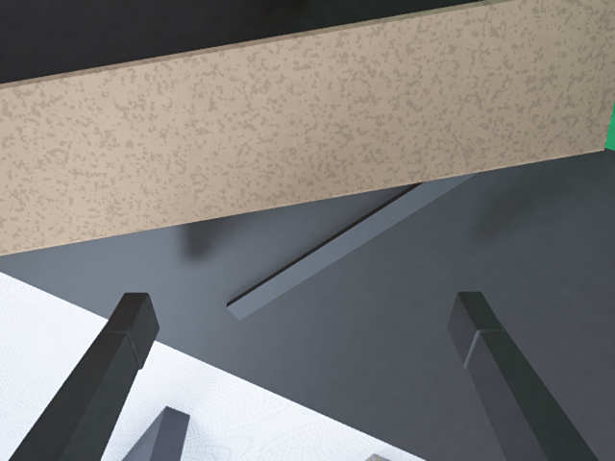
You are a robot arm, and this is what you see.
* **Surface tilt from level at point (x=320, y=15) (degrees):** 0°
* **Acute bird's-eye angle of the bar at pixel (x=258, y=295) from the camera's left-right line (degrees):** 34°
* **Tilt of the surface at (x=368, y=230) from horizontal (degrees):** 0°
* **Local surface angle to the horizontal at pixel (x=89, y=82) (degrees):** 0°
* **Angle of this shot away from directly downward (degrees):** 27°
